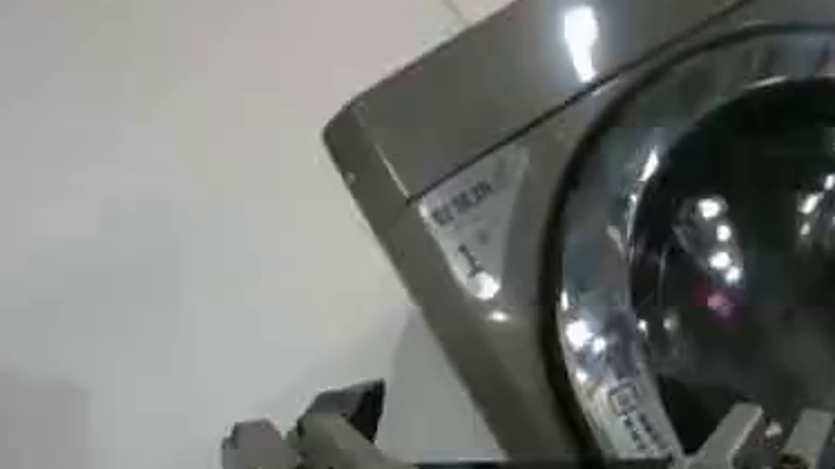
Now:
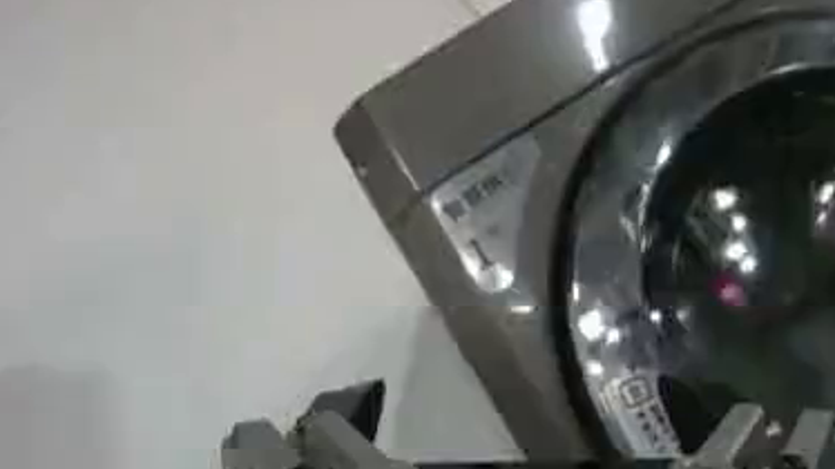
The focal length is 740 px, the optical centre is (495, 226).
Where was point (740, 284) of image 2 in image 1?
[725, 294]
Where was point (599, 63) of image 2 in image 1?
[586, 73]
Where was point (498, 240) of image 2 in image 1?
[487, 246]
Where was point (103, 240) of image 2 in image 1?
[83, 244]
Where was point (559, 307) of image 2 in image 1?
[547, 314]
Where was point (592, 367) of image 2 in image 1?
[580, 375]
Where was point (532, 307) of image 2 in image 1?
[520, 313]
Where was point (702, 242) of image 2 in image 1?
[687, 251]
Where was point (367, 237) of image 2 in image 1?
[351, 244]
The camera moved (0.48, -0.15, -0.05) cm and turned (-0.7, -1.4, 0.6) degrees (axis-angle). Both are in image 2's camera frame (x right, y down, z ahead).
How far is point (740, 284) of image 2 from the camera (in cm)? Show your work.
Same point in image 1: (725, 294)
Lens distortion: small
Without the rotation = (725, 294) rotated by (0.7, 1.4, -0.6) degrees = (745, 283)
Shift in x = 745 - 740 = 5 px, too small to triangulate
Estimated depth ~ 72.9 cm
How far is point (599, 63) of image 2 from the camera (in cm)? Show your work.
Same point in image 1: (586, 73)
Lens distortion: small
Without the rotation = (586, 73) rotated by (0.7, 1.4, -0.6) degrees = (603, 62)
Shift in x = 603 - 599 = 4 px, too small to triangulate
Estimated depth ~ 74.6 cm
